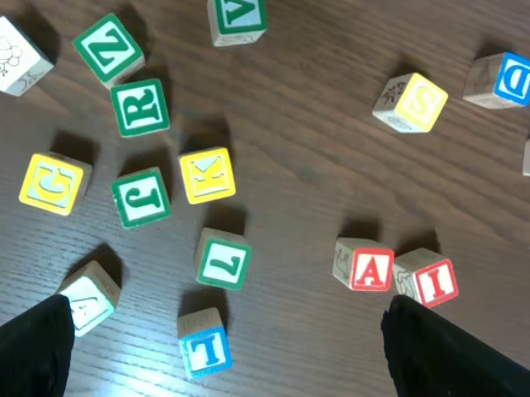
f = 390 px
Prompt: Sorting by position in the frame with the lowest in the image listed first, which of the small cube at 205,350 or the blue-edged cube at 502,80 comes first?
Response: The small cube

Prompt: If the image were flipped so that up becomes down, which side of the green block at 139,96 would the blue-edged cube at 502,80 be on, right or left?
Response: Right

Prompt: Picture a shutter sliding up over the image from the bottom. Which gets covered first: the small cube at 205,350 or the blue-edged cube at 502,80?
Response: The small cube

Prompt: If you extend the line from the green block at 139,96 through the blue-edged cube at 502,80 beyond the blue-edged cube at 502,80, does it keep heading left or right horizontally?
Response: Right

